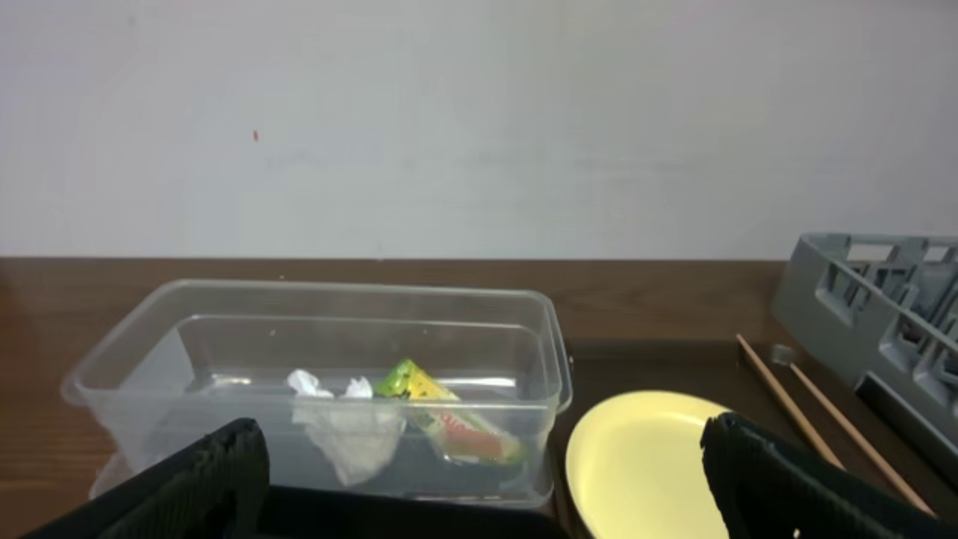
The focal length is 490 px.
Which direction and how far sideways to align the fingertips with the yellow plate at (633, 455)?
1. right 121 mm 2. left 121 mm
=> 1.
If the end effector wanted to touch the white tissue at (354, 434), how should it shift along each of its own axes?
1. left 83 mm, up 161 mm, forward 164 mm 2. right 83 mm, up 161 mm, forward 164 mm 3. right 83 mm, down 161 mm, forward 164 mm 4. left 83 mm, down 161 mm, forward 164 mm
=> 4.
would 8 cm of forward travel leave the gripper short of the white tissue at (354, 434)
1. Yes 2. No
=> 1.
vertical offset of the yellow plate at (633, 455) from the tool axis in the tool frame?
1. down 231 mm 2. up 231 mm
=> 1.
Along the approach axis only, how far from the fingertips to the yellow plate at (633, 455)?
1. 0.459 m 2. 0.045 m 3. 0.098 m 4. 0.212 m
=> 4.
